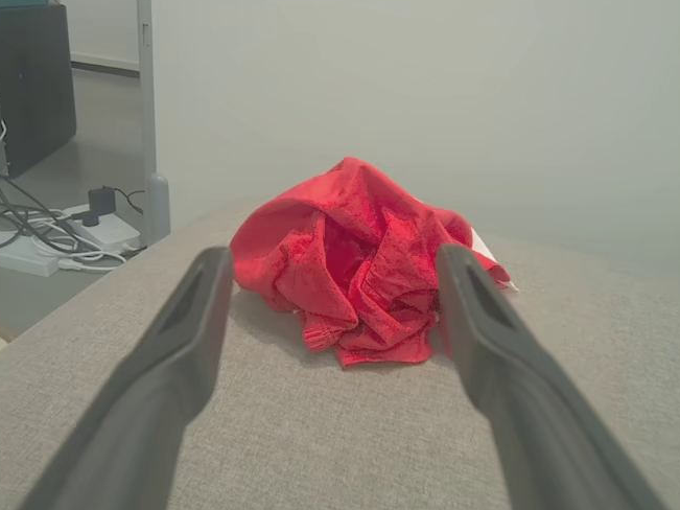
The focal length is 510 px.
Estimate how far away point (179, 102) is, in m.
0.85
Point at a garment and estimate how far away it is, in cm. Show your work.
Position in the image: (336, 245)
Edge pixels: (305, 342), (395, 184)
Span in the image = sqrt((395 - 305)^2 + (342 - 184)^2) = 182 px
Physical span ≈ 10.7 cm
Distance from the camera = focal length * physical span / span in the image = 510 * 10.7 / 182 = 30.0 cm
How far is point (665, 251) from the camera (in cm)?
76.0
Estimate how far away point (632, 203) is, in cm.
74.7
